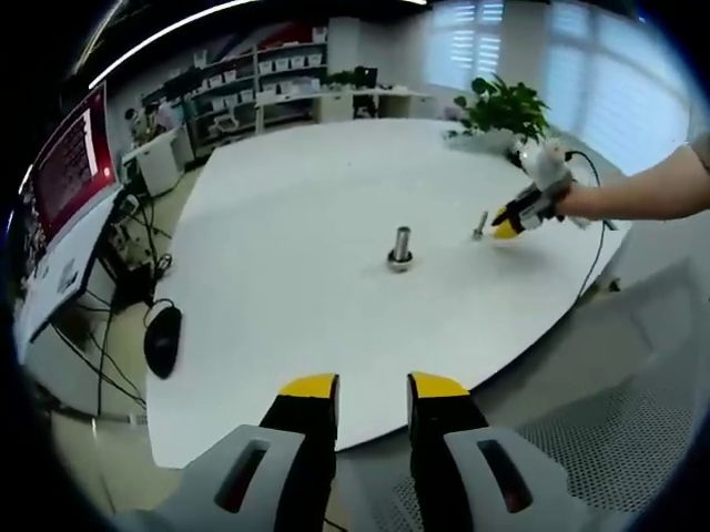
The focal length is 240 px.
- distance camera the point at [239, 299]
I need it in cm.
- roughly 30.6 cm
- distance camera the point at [266, 302]
I need it in cm.
- roughly 30.6 cm
- distance camera the point at [364, 311]
I need it in cm.
- roughly 30.3 cm
- distance camera the point at [385, 417]
I need it in cm.
- roughly 21.4 cm
- distance camera the point at [555, 269]
I need it in cm.
- roughly 36.8 cm
- distance camera the point at [497, 90]
I need it in cm.
- roughly 65.0 cm
- how far away is the point at [408, 88] from the camera in this shot
I need it in cm.
- roughly 338.8 cm
